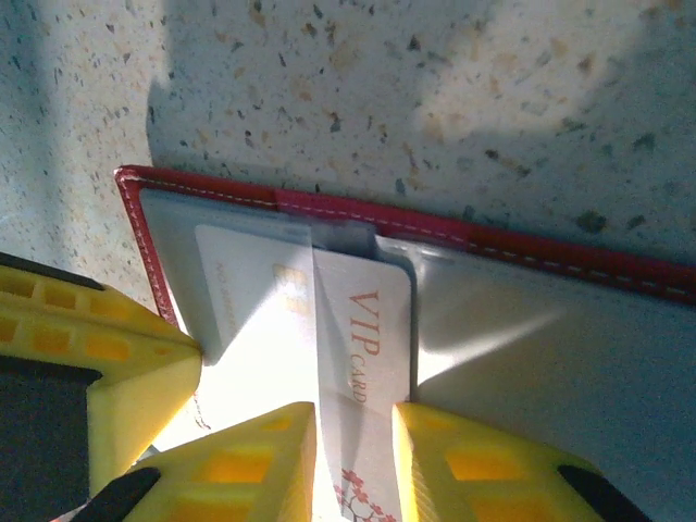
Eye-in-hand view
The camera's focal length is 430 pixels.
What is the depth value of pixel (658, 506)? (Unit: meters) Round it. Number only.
0.07
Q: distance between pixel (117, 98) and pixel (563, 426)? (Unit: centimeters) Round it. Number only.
13
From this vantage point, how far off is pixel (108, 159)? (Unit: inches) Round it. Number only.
5
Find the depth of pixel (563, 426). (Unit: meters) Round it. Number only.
0.07
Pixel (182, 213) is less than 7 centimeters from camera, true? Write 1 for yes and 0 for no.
0
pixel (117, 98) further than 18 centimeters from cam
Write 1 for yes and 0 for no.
0
